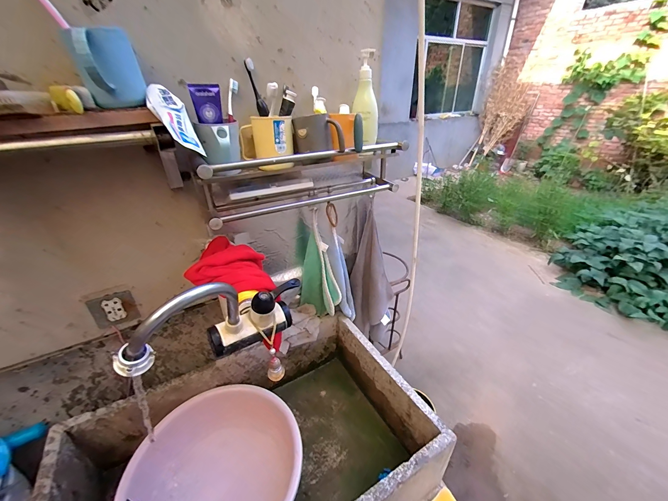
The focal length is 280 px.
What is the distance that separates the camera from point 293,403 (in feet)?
2.92

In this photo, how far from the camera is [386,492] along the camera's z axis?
0.52 meters

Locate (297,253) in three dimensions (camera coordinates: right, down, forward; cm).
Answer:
(-11.1, 1.0, 86.4)

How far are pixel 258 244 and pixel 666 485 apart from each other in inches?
79.82

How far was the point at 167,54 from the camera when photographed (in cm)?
53.5

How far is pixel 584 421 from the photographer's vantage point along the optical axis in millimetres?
1501

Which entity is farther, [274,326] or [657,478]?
[657,478]

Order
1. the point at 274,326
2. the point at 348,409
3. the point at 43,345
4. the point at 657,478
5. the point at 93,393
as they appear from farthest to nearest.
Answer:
the point at 657,478, the point at 348,409, the point at 93,393, the point at 43,345, the point at 274,326

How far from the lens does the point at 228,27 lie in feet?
1.78

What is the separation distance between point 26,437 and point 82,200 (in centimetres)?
55.9

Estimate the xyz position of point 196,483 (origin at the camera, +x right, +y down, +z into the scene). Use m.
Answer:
(-0.331, 0.563, 0.680)

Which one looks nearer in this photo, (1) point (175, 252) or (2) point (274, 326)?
(2) point (274, 326)

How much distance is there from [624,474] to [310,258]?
1.79 m

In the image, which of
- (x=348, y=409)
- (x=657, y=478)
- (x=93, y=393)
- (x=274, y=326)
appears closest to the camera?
(x=274, y=326)

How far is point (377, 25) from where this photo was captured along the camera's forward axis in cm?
69.9

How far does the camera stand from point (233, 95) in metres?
0.58

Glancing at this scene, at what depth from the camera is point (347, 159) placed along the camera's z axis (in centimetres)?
67.3

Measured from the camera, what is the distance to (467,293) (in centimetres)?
250.8

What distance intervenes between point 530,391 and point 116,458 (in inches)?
78.64

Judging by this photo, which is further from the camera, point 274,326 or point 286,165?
point 286,165

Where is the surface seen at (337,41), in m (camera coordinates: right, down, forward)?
(0.008, -0.486, 0.655)

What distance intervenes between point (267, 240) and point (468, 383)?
1.62 m
